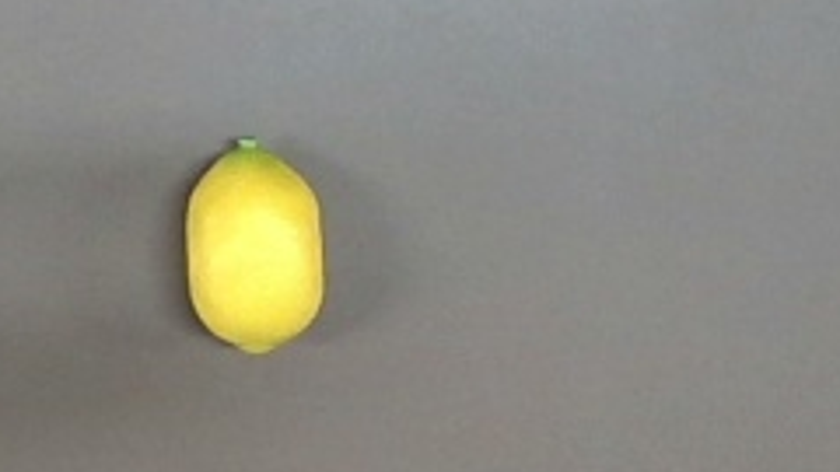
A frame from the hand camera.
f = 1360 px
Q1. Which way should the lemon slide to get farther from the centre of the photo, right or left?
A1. left

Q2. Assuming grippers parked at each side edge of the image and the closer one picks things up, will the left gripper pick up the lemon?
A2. yes

